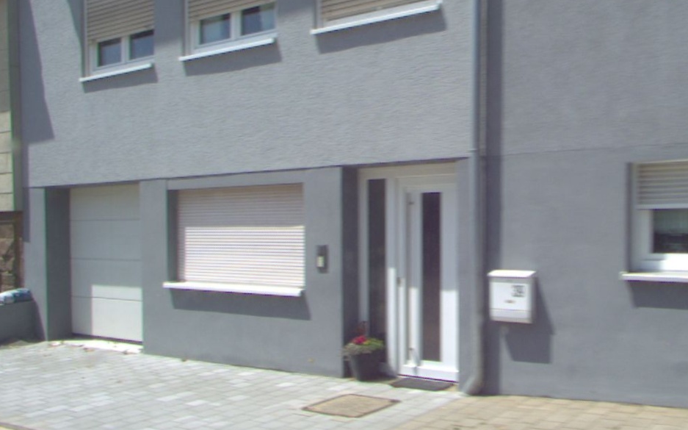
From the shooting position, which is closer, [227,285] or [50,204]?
[227,285]

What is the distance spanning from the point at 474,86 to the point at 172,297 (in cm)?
480

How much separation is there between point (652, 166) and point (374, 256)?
10.4 ft

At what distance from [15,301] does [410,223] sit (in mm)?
6588

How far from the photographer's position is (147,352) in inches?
373

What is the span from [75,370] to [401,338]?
381 cm

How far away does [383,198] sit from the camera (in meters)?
7.85

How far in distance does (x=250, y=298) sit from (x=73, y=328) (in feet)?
13.9

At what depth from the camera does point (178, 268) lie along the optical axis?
30.5ft

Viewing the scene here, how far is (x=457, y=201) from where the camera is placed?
6.88 metres

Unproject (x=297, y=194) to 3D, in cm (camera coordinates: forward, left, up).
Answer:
(797, 48, 21)

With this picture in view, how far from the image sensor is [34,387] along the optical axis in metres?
7.78

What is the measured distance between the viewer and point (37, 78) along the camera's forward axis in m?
11.2

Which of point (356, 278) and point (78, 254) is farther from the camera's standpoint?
point (78, 254)

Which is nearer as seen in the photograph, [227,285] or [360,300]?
[360,300]

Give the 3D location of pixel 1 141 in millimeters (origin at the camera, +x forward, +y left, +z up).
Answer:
(11590, 4948, 1017)

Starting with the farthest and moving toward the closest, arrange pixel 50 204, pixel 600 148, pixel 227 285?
pixel 50 204
pixel 227 285
pixel 600 148

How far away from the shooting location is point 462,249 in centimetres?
644

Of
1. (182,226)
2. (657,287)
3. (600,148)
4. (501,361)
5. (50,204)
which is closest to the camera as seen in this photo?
(657,287)

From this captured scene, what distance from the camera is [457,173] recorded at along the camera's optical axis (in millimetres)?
6838

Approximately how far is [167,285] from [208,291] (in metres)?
0.67

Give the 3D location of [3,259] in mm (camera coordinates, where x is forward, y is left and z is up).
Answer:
(11653, 5001, -652)

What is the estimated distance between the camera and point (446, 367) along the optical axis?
690cm
